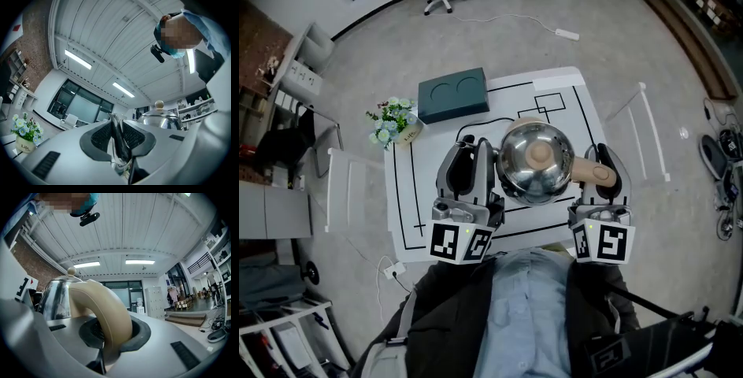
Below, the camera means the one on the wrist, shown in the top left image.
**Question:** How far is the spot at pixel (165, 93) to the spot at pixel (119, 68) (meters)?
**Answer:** About 2.569 m.

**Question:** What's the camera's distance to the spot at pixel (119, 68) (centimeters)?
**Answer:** About 190.4 cm.

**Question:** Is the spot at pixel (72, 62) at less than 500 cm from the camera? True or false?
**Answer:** True.

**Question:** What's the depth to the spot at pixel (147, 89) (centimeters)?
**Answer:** About 240.0 cm.

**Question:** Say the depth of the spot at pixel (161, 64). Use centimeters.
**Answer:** About 130.4 cm.

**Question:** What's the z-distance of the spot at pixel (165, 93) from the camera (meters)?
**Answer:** About 2.221 m.

